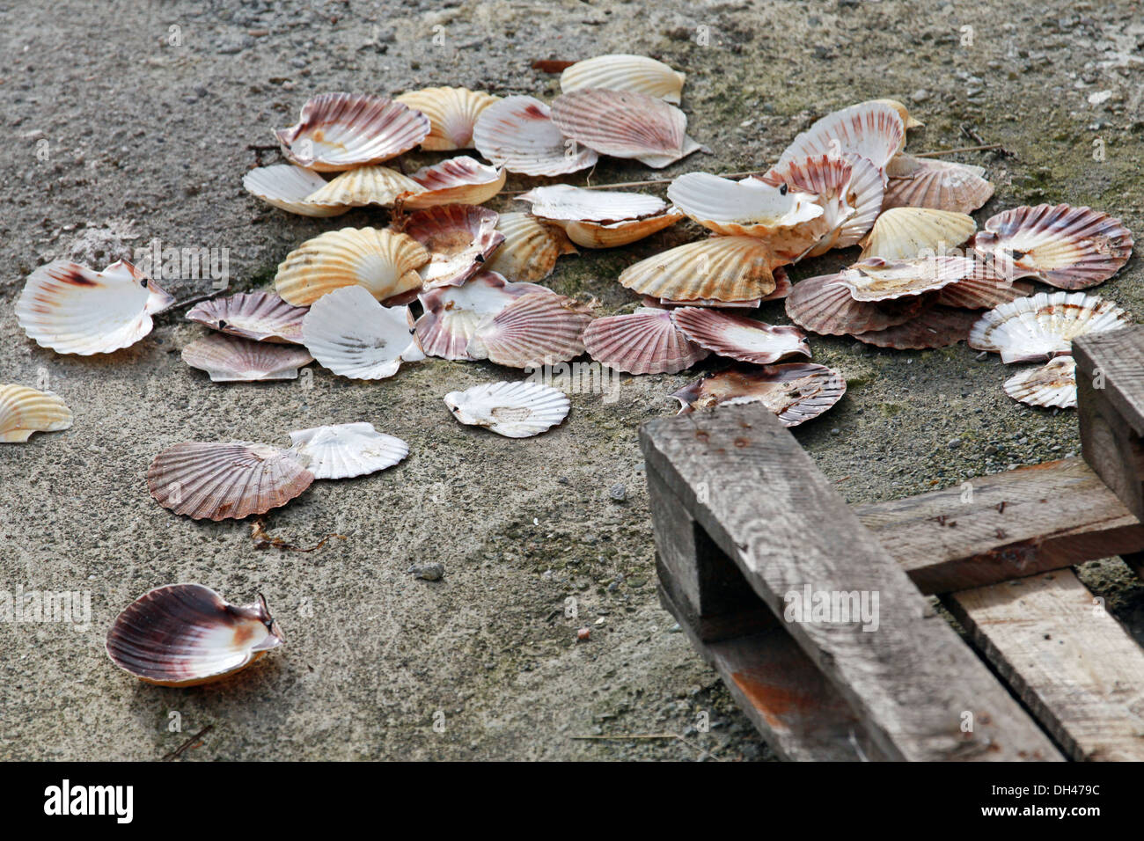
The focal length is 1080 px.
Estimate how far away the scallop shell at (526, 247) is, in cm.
304.7
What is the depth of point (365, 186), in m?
3.174
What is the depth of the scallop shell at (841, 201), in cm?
297.9
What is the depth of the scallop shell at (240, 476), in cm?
233.4
